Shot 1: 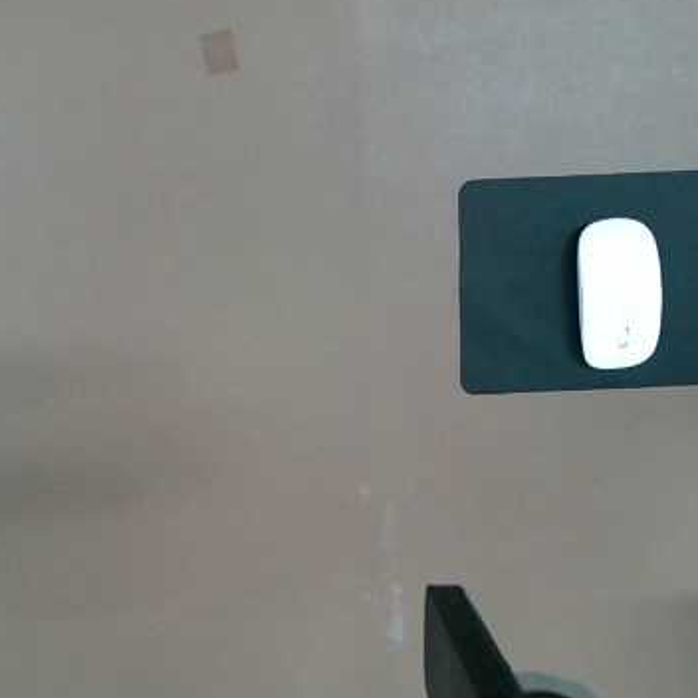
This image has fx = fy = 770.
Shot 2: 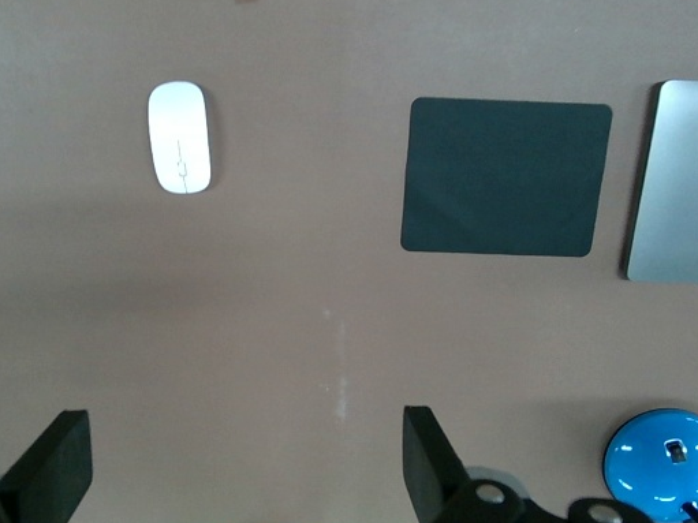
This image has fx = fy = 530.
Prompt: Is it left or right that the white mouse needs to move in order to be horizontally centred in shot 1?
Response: left

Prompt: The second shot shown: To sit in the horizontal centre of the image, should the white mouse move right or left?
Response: right

